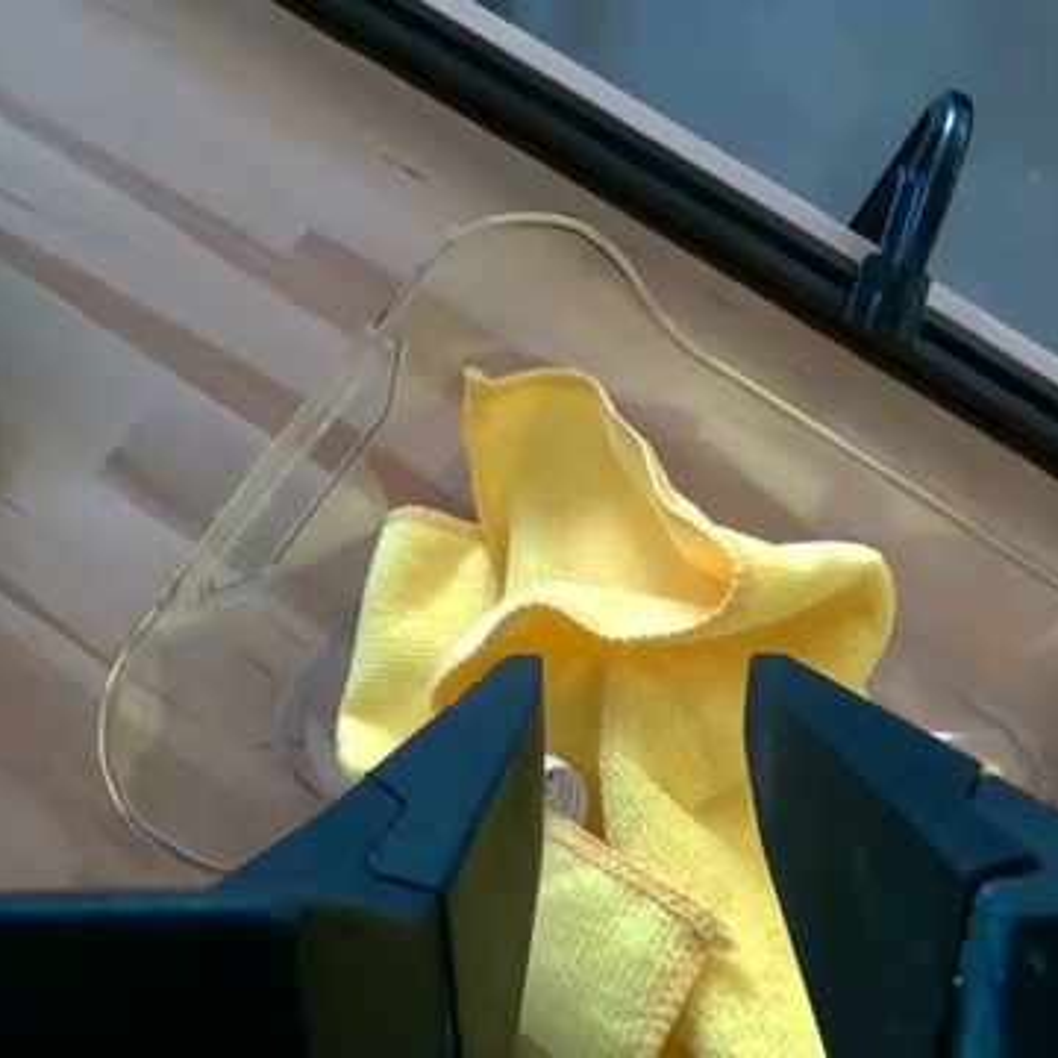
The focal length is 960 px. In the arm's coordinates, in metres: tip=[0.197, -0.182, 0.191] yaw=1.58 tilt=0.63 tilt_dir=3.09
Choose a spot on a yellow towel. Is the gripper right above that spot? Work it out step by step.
Yellow towel: pixel (598, 633)
Going straight down, the gripper lands at: (591, 742)
Offset right in the picture ≈ 0.001 m
Offset up in the picture ≈ 0.023 m
Picture right, in the arm's axes = (cos(yaw), sin(yaw)) = (cos(1.58), sin(1.58)) = (-0.009, 1.000)
Picture up, in the arm's axes = (-sin(yaw), cos(yaw)) = (-1.000, -0.009)
Move = offset right · picture right + offset up · picture up = 0.001 · (-0.009, 1.000) + 0.023 · (-1.000, -0.009) = (-0.023, 0.001) m
New position = tip + move = (0.197, -0.182) + (-0.023, 0.001) = (0.174, -0.181) m
Distance to move = √((-0.023)² + 0.001²) = 0.023 m
Lined up (within 0.02 m)? 0.023 ≥ 0.02, so no
